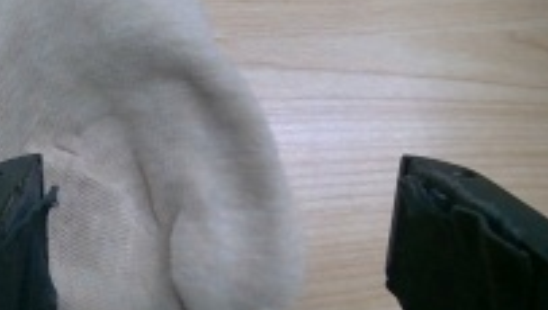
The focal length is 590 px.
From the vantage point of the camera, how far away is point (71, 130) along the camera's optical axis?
0.413 feet

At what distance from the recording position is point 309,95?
6.67 inches

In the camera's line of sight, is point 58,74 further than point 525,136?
No

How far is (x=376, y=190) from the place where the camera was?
172 millimetres

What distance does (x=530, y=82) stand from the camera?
0.204 m

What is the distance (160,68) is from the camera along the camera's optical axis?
12.6cm

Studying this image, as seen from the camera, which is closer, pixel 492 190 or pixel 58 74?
pixel 492 190

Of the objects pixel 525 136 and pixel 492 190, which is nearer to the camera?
pixel 492 190

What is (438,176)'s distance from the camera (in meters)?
0.099

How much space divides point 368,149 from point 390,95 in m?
0.018

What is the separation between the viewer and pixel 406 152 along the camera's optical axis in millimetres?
179

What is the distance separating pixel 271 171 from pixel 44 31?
0.194 feet

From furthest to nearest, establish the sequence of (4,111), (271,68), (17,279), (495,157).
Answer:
(495,157) > (271,68) > (4,111) > (17,279)

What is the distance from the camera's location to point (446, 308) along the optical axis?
0.298 feet

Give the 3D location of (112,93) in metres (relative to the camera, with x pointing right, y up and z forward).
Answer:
(-0.036, 0.014, 0.127)

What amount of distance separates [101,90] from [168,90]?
0.050ft

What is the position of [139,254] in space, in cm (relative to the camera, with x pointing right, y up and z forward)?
(-3.0, -2.2, 12.6)

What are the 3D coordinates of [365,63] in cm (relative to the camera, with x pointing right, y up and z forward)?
(2.5, 2.6, 18.0)

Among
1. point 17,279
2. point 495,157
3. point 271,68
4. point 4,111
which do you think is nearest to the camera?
point 17,279

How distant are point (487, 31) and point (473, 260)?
133mm

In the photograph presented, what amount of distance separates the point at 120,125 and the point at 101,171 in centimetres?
1.1

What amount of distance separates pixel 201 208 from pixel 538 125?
12.3 centimetres

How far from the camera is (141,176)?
0.128m
